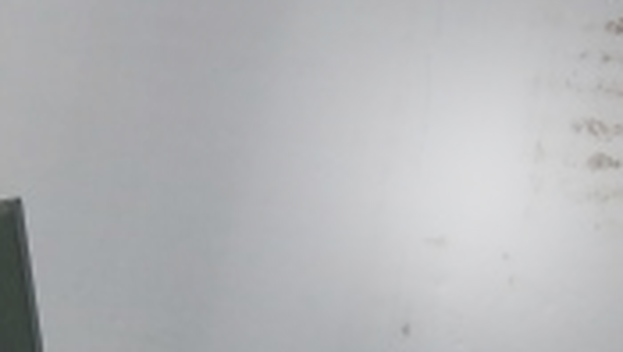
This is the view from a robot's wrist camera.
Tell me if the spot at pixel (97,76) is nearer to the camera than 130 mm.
no
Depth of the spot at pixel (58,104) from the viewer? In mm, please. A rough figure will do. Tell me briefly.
The camera is 279 mm from the spot at pixel (58,104).
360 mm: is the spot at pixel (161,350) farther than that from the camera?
no
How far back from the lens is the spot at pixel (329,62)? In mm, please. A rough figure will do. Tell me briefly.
265 mm from the camera.
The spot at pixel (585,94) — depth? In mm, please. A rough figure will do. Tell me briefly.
Roughly 251 mm.
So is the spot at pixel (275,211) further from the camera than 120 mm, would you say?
yes
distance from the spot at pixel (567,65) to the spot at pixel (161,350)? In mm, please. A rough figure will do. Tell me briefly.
Just about 169 mm.
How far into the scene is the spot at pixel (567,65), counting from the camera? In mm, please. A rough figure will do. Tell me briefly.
Depth: 253 mm.
